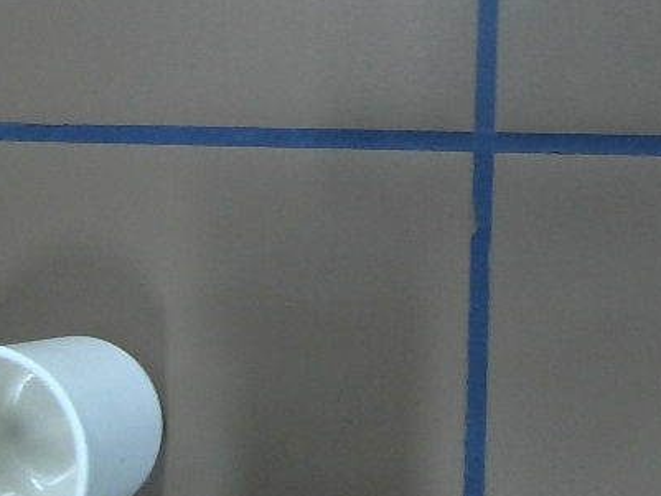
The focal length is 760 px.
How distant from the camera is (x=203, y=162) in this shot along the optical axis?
0.394m

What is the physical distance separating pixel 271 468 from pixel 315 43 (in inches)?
8.39

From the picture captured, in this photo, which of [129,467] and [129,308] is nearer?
[129,467]

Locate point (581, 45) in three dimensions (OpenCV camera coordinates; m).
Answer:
(0.122, -0.099, 0.358)

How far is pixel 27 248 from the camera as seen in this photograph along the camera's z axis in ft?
1.354

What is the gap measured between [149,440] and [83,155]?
14.9cm

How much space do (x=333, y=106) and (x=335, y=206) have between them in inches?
2.00

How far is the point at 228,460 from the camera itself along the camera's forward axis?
15.33 inches

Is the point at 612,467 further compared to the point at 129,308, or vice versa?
the point at 129,308

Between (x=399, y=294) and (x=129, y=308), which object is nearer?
(x=399, y=294)

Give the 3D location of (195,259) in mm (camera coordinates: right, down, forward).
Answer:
(-68, 6, 395)

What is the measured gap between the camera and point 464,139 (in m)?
0.369

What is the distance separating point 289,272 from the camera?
38.5 cm

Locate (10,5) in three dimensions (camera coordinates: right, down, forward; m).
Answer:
(-0.171, -0.130, 0.417)

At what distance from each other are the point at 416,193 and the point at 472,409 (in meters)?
0.107

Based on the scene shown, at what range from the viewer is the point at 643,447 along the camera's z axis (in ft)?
1.148

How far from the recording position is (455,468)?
1.204 feet

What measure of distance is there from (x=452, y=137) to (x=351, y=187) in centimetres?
5.6

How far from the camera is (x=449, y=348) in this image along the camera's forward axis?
0.369m

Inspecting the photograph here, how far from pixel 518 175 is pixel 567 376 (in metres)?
0.099

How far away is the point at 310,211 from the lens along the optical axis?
38.3cm
